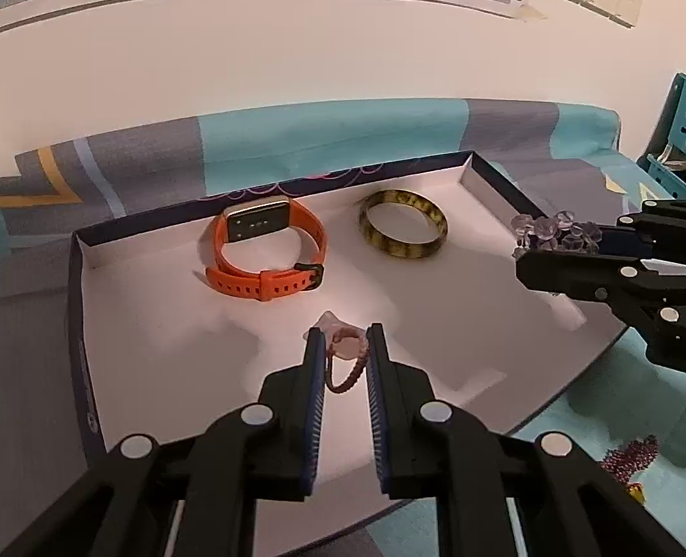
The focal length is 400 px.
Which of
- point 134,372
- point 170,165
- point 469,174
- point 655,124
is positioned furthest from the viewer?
point 655,124

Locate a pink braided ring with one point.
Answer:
(343,362)

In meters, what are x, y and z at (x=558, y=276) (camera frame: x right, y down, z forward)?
(0.087, 0.001, 0.142)

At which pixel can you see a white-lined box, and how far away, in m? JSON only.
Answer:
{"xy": [148, 356], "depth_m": 0.177}

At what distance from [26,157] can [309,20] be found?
23.1cm

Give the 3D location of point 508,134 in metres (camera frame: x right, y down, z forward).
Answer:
(0.188, -0.158, 0.396)

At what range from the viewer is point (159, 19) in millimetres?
196

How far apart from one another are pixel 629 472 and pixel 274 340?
0.217 metres

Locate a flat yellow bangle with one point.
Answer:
[402, 224]

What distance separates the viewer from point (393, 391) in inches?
3.57

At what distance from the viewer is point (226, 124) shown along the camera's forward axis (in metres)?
0.261

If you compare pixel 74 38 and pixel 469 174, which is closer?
pixel 74 38

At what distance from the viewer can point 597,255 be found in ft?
0.439

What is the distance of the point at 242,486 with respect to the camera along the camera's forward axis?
63 mm

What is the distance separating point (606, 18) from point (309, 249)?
0.499 metres

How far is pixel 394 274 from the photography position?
0.238 metres

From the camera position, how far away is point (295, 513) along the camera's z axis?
14.3 cm

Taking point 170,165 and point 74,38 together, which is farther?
point 170,165

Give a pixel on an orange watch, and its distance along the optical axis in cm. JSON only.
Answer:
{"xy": [270, 247], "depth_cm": 23.6}

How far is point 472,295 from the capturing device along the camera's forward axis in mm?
236

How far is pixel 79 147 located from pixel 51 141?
0.029 m
